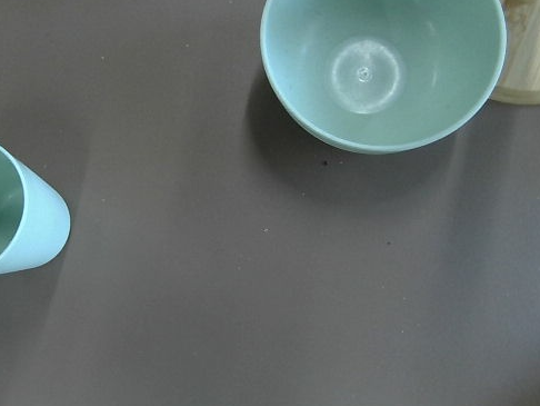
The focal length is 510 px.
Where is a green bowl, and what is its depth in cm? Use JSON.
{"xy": [382, 50], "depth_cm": 33.7}
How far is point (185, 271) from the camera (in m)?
0.333
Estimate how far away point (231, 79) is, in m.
0.348
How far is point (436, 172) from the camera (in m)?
0.331
